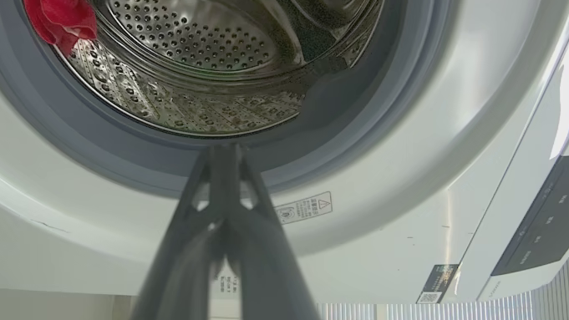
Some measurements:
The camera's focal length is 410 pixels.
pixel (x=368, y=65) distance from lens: 13.5in.
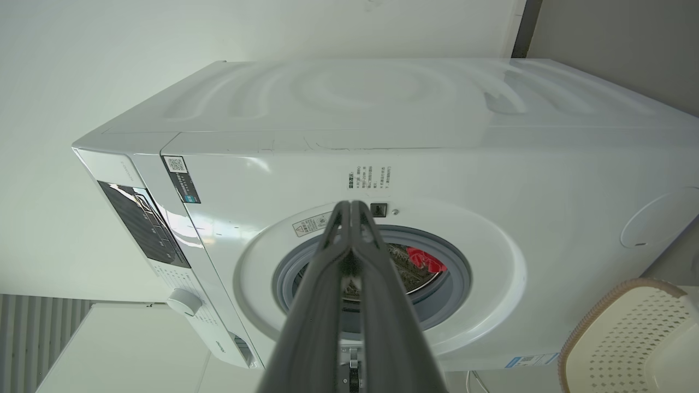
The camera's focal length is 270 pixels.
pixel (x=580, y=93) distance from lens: 17.6in.
